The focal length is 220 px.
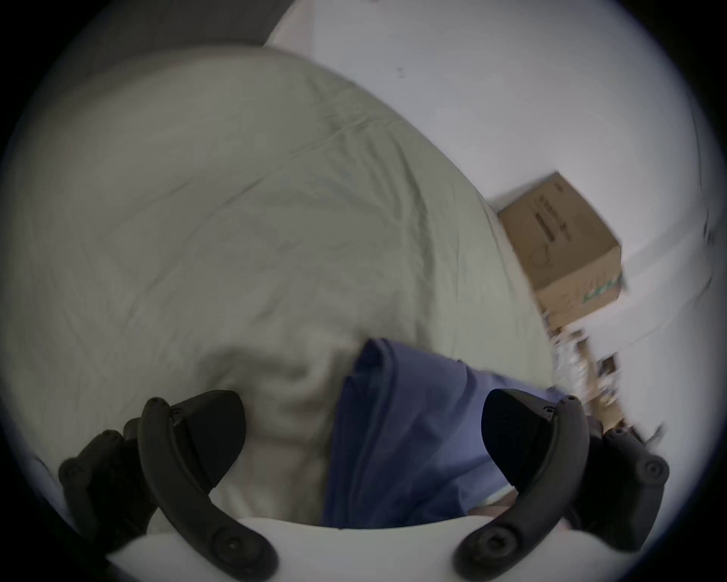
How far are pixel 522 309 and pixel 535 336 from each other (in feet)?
0.289

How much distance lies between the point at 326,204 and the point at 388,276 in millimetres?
74

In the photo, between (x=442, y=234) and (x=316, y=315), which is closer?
(x=316, y=315)

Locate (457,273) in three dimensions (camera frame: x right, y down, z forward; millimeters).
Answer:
(112, -22, 241)

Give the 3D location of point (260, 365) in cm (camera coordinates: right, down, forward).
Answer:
(-4.6, 3.3, 8.6)

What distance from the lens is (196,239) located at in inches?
3.47

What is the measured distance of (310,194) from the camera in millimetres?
152

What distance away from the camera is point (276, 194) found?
133 mm

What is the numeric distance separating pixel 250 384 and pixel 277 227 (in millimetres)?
91

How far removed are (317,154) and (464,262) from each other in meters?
0.228

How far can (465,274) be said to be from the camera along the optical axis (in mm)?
258

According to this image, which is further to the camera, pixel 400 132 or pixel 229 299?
pixel 400 132

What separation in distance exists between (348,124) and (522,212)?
1.154m

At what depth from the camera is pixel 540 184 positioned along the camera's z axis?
0.871m

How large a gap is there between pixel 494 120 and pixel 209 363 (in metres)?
1.239

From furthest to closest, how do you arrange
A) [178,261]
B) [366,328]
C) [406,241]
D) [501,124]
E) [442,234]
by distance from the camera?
[501,124] → [442,234] → [406,241] → [366,328] → [178,261]

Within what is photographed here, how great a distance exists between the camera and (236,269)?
9.7cm

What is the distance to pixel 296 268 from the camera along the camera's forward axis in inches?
4.67

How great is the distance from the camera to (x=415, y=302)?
0.168 metres

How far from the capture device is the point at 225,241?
0.099 metres

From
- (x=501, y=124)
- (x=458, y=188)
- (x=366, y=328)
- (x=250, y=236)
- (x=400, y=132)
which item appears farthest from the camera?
(x=501, y=124)

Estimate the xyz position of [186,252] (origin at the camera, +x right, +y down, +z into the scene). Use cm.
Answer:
(-8.9, -2.0, 8.3)

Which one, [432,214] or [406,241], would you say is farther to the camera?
[432,214]
